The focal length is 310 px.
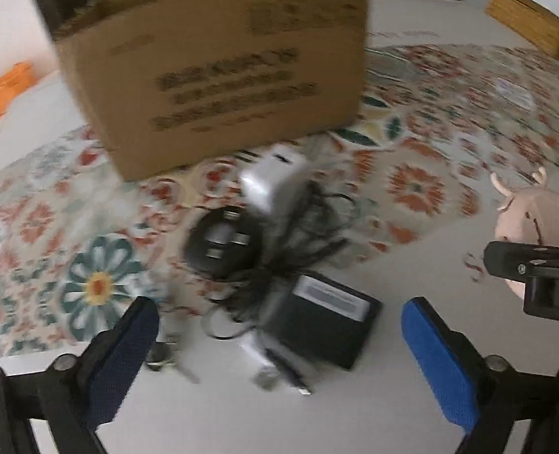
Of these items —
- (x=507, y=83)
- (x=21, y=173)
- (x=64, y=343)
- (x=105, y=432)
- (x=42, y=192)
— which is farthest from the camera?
(x=507, y=83)

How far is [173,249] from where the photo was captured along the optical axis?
0.737 feet

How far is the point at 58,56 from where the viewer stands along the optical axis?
0.457 feet

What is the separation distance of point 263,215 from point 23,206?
0.30 metres

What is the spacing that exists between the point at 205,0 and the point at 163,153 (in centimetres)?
13.4

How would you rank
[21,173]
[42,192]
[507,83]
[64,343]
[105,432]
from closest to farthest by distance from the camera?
[105,432]
[64,343]
[42,192]
[21,173]
[507,83]

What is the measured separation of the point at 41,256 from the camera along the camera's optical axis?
22.9 centimetres

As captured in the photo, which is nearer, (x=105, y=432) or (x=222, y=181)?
(x=105, y=432)

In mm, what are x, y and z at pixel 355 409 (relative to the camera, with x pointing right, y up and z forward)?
(46, -111, 158)

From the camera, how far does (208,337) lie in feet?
0.62

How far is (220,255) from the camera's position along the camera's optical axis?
19.1 centimetres

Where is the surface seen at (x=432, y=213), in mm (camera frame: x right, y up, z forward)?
(124, 10, 225)

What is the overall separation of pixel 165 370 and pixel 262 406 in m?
0.07

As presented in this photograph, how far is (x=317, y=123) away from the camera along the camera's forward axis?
26.4 cm

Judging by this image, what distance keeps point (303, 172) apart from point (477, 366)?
0.550ft

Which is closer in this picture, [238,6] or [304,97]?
[238,6]

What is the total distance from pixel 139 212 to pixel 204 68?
133 millimetres

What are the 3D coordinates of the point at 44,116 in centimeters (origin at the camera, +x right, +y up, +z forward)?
(-39.0, 17.7, 36.9)

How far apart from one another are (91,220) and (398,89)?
35.9cm

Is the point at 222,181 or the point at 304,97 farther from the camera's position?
the point at 222,181

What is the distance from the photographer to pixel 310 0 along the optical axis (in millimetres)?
162

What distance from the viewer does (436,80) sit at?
1.077 feet

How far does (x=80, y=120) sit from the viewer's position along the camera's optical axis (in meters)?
0.34
